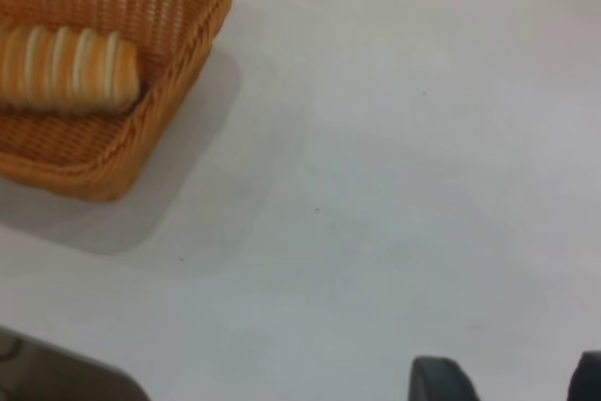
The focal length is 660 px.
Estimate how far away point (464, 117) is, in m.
0.49
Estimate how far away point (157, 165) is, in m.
0.47
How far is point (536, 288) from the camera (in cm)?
43.0
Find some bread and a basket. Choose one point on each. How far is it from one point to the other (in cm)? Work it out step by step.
Bread: at (39, 69), depth ≈ 43.9 cm
Basket: at (85, 143), depth ≈ 46.9 cm
Difference in the image plane ≈ 4.9 cm
Depth difference = 46.9 - 43.9 = 3.0 cm
Total distance = √(difference in the image plane² + depth difference²) = √(4.9² + 3.0²) = 5.7 cm
